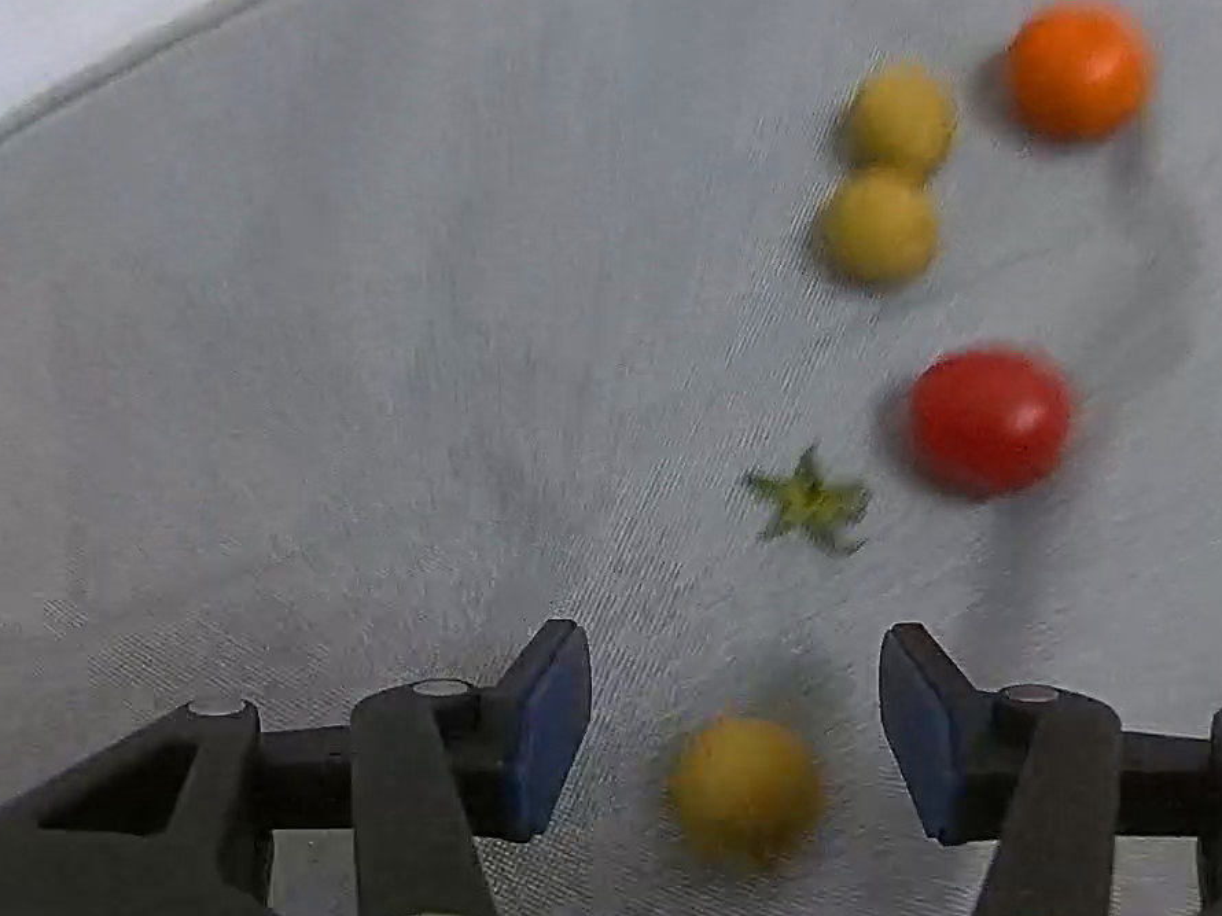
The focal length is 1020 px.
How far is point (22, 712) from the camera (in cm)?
18.7
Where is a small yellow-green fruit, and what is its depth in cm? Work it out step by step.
Pixel: (743, 787)
Edges: (669, 774), (823, 808)
Size in pixels = √((823 - 669)² + (808 - 774)²) = 158 px
True size ≈ 2.8 cm
Distance = focal length × true size / size in pixels = 1020 × 2.8 / 158 = 18.1 cm
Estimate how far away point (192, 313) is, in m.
0.240
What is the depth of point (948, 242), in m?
0.232
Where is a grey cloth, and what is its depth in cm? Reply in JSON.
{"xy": [220, 442], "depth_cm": 22.1}
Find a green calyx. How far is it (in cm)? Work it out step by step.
Pixel: (808, 503)
Edges: (743, 480), (865, 510)
Size in pixels = √((865 - 743)² + (510 - 480)²) = 126 px
True size ≈ 2.5 cm
Distance = focal length × true size / size in pixels = 1020 × 2.5 / 126 = 20.2 cm
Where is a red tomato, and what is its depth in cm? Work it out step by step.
Pixel: (989, 420)
Edges: (901, 429), (1073, 415)
Size in pixels = √((1073 - 901)² + (429 - 415)²) = 173 px
True size ≈ 3.4 cm
Distance = focal length × true size / size in pixels = 1020 × 3.4 / 173 = 20.0 cm
